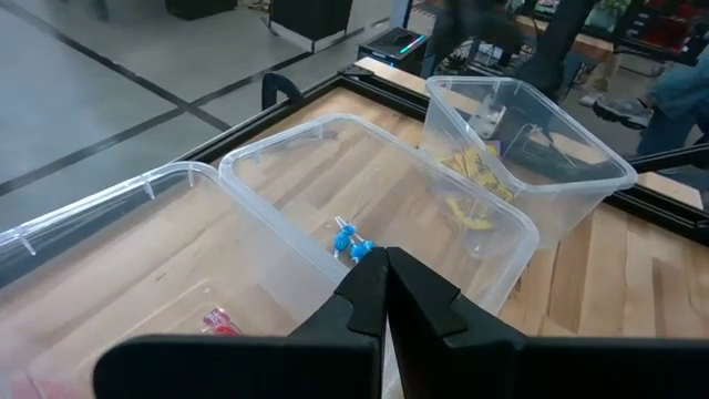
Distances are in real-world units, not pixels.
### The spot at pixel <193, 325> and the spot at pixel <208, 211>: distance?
0.160 m

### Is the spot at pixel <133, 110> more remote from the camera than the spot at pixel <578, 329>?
yes

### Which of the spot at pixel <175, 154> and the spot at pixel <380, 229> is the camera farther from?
the spot at pixel <175, 154>

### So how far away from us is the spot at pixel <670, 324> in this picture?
0.455 m

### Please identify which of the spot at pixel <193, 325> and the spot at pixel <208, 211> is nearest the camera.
the spot at pixel <193, 325>

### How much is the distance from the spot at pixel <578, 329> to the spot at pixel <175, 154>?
1.841 m

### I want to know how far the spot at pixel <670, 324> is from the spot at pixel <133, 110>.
2.370 m

